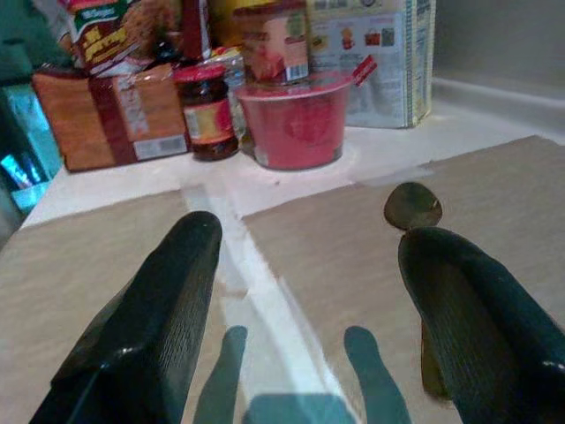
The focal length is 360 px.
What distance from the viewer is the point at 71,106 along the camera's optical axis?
420 millimetres

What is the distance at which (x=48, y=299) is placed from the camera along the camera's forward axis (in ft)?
0.799

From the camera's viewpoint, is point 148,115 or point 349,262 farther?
point 148,115

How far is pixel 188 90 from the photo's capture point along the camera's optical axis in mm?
406

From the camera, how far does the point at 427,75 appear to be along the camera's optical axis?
46.6 cm

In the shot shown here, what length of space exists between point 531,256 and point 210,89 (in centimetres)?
34.6

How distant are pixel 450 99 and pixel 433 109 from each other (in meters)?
0.027

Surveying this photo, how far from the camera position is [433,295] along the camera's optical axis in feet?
0.285

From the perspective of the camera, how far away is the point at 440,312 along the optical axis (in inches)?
3.29

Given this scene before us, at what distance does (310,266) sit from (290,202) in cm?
9.2

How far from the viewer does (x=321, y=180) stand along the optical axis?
0.362 meters

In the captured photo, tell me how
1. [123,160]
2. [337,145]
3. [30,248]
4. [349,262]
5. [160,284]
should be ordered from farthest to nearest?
1. [123,160]
2. [337,145]
3. [30,248]
4. [349,262]
5. [160,284]

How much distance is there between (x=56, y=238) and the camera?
314mm

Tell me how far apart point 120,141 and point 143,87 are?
0.076 meters

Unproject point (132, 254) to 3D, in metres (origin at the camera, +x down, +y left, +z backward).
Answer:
(0.034, 0.121, -0.280)

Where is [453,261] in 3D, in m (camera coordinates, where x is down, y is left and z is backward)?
(0.011, -0.036, -0.078)

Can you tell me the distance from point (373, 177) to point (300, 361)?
21.9 cm

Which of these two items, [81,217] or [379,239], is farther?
[81,217]

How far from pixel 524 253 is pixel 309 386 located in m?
0.164

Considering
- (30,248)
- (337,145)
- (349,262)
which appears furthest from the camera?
(337,145)

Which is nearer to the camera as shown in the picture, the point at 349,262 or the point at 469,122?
the point at 349,262

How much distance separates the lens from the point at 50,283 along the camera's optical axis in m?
0.259

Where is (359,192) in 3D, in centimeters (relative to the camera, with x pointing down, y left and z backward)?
(-1.8, -6.6, -32.6)
